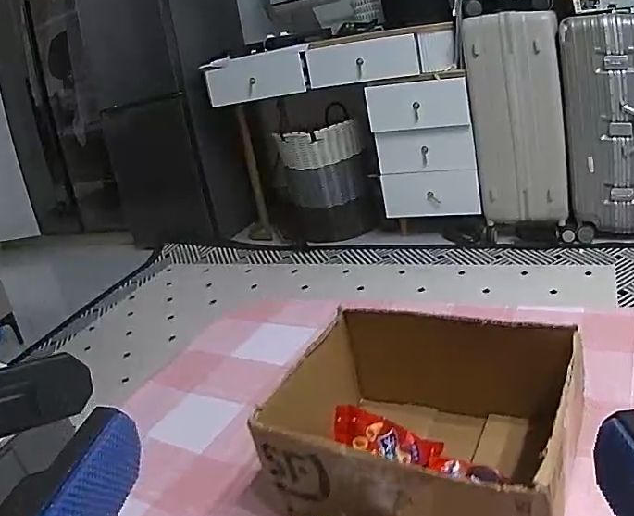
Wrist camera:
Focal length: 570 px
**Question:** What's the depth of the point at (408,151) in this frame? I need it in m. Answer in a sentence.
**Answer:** In camera coordinates, the point at (408,151) has a depth of 2.20 m.

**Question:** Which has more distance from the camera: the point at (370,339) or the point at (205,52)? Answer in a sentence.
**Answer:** Seen from the camera, of the point at (205,52) and the point at (370,339) the further one is the point at (205,52).

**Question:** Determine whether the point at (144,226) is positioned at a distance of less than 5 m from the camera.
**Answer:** Yes

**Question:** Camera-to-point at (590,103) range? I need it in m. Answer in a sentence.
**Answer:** Seen from the camera, the point at (590,103) lies at a depth of 1.78 m.

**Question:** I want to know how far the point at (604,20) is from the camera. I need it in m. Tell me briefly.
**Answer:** The depth of the point at (604,20) is 1.65 m.

